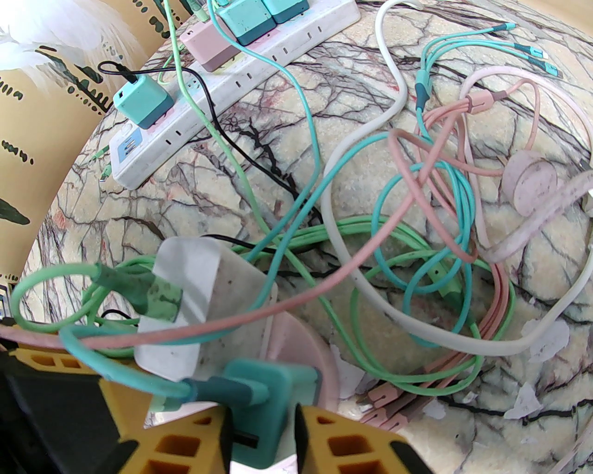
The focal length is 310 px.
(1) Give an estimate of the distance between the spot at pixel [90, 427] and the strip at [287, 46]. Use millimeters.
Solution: approx 303 mm
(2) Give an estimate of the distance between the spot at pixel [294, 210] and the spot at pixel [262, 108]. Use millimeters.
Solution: approx 111 mm
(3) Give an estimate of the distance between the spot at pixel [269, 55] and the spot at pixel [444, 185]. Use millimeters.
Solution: approx 188 mm
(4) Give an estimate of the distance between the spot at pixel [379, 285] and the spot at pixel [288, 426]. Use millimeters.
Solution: approx 96 mm
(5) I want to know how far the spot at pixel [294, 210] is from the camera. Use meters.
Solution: Close to 0.198 m.
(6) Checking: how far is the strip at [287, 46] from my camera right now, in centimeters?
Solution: The strip at [287, 46] sits about 24.2 cm away.
